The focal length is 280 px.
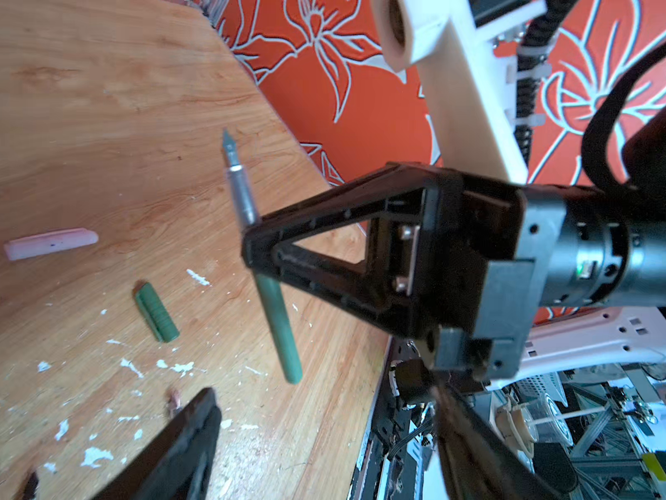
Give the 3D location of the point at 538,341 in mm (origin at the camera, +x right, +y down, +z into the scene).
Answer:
(259, 108, 369)

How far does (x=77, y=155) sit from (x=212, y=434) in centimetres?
33.0

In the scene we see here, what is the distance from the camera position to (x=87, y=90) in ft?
1.021

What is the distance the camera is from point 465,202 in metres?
0.105

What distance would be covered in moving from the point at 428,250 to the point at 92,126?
383 mm

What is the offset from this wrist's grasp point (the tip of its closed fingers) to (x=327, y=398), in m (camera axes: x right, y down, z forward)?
(-0.003, 0.135, 0.281)

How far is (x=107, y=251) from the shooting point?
26.1cm

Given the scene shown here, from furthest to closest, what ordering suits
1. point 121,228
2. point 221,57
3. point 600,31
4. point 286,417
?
point 221,57
point 600,31
point 286,417
point 121,228

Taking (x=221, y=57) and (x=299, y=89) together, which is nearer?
(x=221, y=57)

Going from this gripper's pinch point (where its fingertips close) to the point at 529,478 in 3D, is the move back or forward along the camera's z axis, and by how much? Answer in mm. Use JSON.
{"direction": "back", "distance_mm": 38}

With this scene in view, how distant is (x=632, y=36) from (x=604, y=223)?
0.544m

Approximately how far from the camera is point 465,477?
74mm

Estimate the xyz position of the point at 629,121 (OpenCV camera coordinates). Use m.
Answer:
(0.486, -0.199, 0.471)

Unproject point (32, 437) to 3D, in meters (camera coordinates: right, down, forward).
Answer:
(-0.204, 0.118, 0.186)

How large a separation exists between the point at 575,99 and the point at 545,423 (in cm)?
68.1

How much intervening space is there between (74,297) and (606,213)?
35.4 centimetres

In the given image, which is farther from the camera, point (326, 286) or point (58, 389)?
point (58, 389)

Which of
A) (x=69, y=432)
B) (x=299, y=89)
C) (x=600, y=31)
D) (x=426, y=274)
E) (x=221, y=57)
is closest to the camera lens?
(x=426, y=274)

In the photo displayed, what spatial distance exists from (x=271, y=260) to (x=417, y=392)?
41.9 centimetres

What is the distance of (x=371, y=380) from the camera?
45.4cm

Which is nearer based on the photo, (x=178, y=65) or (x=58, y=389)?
(x=58, y=389)

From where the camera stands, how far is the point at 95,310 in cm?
23.7

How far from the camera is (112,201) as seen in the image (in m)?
0.282

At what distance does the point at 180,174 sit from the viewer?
0.355 meters

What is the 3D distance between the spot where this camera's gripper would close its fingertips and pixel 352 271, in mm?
61

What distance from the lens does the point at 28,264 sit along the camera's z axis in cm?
21.8

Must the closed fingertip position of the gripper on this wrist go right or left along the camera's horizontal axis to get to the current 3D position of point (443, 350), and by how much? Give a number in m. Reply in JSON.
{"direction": "right", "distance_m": 0.044}
